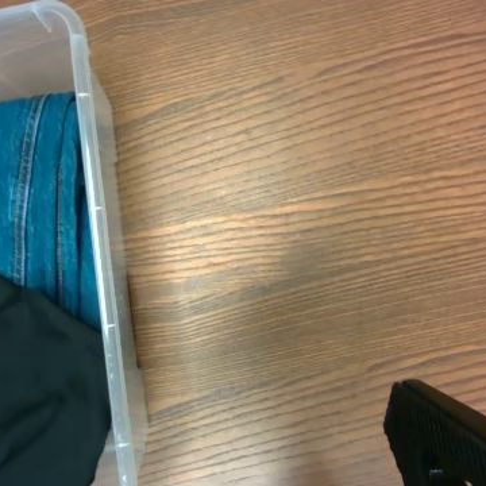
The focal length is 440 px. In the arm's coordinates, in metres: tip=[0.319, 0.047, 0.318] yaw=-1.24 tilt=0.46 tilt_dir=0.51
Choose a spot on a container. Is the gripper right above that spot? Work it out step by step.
Container: at (4, 54)
Spot straight below the gripper: (219, 285)
Offset right in the image ~ -0.168 m
Offset up in the image ~ 0.188 m
Image right, in the arm's axes = (cos(yaw), sin(yaw)) = (cos(-1.24), sin(-1.24)) = (0.325, -0.946)
Image up, in the arm's axes = (-sin(yaw), cos(yaw)) = (0.946, 0.325)
Move = offset right * image right + offset up * image up = -0.168 * (0.325, -0.946) + 0.188 * (0.946, 0.325) = (0.123, 0.220) m
New position = tip + move = (0.319, 0.047) + (0.123, 0.220) = (0.442, 0.267) m
Distance to move = sqrt(0.123**2 + 0.220**2) = 0.252 m
Lined up (within 0.02 m)? 0.252 >= 0.02, so no
